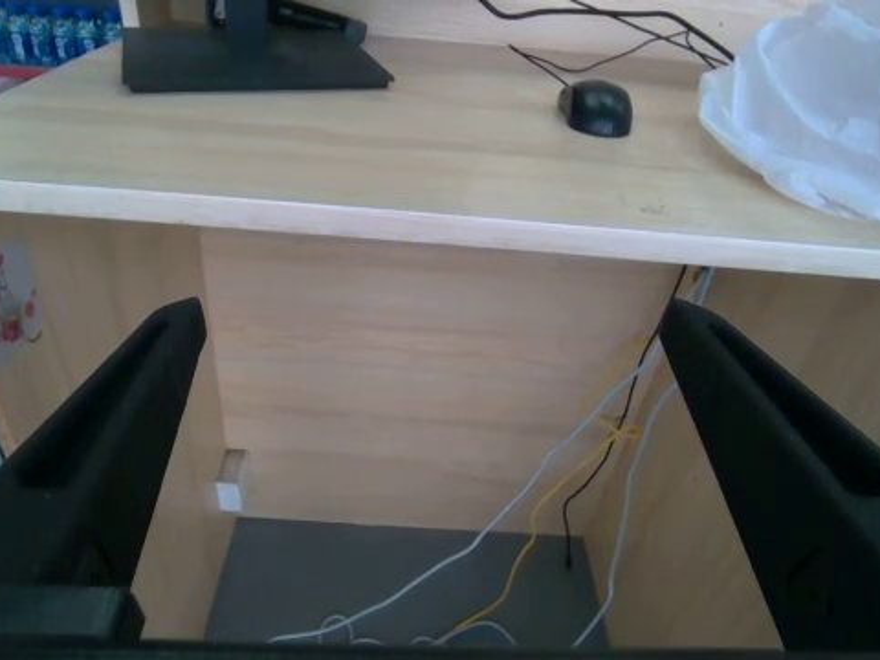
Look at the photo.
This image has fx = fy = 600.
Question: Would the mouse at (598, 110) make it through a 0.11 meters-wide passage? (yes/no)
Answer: Yes.

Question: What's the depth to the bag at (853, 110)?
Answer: About 13.7 inches.

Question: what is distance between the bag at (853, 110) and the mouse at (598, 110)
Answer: About 6.4 inches.

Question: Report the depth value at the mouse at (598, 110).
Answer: About 18.0 inches.

